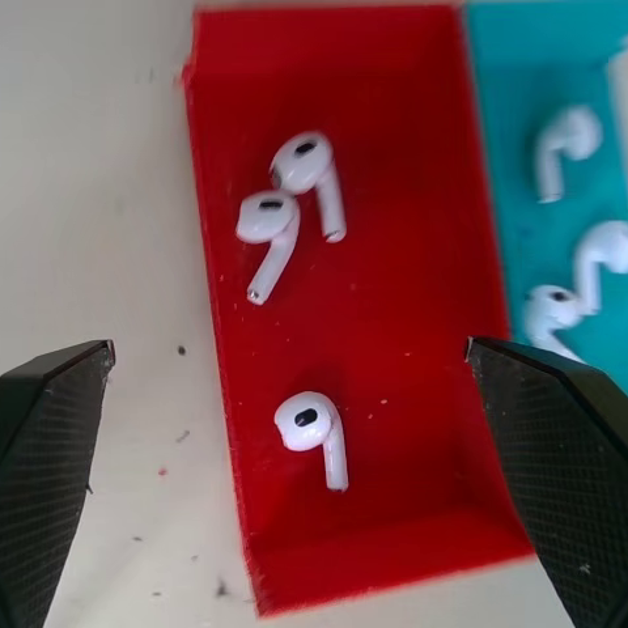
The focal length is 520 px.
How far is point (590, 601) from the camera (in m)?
0.068
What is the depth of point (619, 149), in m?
0.184
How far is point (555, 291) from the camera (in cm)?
17.5
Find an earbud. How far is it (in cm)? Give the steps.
Position in the image: (306, 419)
Opposite edges: (297, 396), (337, 490)
Size in the image = sqrt((337 - 297)**2 + (490 - 396)**2) = 102 px
True size ~ 3.2 cm
Depth = focal length * true size / size in the image = 520 * 3.2 / 102 = 16.3 cm
